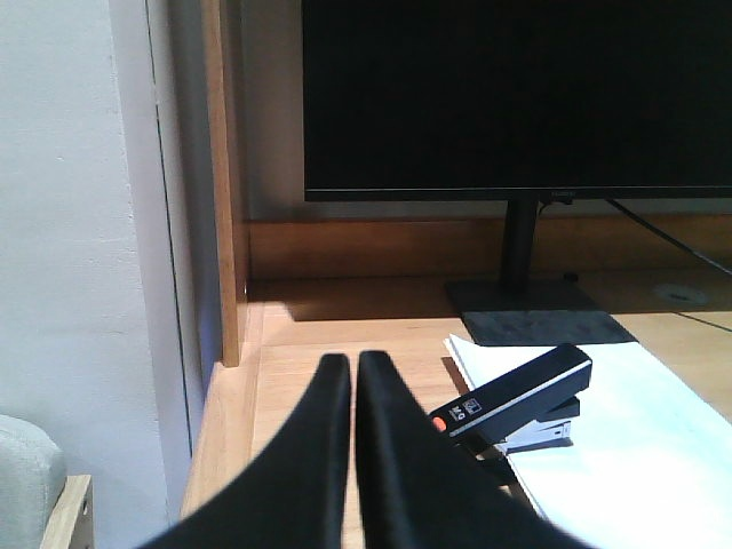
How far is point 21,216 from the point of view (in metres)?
0.483

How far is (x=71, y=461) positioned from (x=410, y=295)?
40.3cm

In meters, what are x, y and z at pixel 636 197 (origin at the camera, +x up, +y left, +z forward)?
(0.055, -0.306, 0.602)

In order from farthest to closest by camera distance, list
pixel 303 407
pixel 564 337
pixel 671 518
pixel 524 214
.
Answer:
pixel 524 214, pixel 564 337, pixel 671 518, pixel 303 407

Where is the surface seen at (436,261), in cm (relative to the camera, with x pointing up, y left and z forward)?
(-1.6, -11.7, 75.4)

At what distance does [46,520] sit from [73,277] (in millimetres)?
205

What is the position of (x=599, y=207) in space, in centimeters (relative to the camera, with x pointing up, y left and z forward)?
(5.7, -34.4, 77.5)

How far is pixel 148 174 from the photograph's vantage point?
0.515 metres

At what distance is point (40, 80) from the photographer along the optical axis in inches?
17.68

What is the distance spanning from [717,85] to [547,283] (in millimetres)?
279

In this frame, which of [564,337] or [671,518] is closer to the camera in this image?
[671,518]

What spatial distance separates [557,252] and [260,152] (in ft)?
1.393

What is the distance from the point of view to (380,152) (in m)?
0.559

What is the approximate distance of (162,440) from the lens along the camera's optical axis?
578 millimetres

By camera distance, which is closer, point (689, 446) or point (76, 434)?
point (689, 446)

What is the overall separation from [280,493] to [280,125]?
0.672m

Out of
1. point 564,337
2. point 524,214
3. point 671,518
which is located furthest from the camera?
point 524,214

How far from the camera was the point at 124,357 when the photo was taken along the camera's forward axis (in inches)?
20.99

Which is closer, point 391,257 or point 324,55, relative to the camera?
point 324,55

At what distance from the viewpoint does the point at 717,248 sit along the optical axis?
79.9cm

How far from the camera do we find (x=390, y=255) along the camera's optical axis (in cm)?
74.6

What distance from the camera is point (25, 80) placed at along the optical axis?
44.8 cm

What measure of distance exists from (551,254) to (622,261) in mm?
103
